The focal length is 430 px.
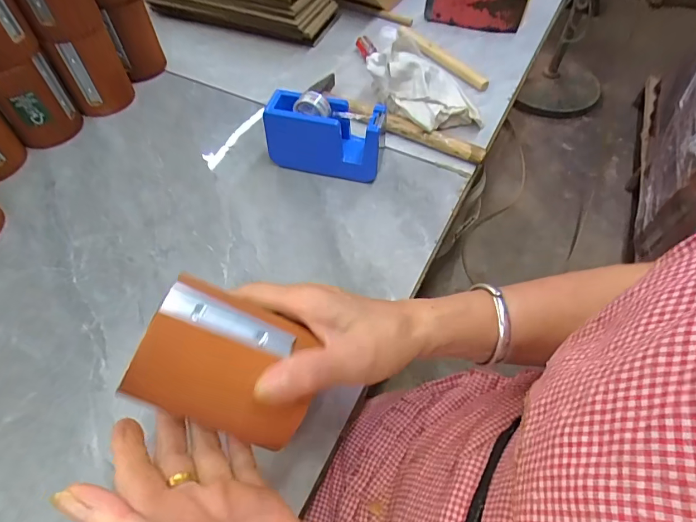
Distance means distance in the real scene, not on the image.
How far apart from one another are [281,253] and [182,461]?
0.730ft

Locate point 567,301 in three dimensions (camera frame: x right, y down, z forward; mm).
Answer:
(158, 29, 308)

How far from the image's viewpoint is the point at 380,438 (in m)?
0.401

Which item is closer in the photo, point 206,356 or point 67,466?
point 206,356

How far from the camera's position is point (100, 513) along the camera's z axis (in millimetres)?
184

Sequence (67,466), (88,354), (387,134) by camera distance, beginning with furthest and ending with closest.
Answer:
(387,134)
(88,354)
(67,466)

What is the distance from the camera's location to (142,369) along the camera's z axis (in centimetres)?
22.8

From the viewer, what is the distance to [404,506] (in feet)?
1.035

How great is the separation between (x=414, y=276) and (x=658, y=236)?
0.931 metres

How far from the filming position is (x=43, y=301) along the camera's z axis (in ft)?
1.304

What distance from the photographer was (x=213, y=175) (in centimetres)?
49.9

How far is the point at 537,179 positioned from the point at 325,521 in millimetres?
1270

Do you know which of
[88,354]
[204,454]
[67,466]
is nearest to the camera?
[204,454]

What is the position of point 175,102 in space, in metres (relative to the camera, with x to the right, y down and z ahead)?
(-0.225, -0.207, 0.561)

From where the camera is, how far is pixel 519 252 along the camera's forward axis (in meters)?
1.299

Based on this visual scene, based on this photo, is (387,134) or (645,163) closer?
(387,134)

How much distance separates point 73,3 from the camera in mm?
453

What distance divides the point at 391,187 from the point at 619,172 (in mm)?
1175

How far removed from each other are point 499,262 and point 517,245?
0.074 metres

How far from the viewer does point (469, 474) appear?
29.3cm

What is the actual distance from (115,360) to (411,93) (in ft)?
1.380

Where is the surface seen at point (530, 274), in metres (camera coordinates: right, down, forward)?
(0.560, 0.040, 1.315)

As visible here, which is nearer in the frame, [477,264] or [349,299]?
[349,299]
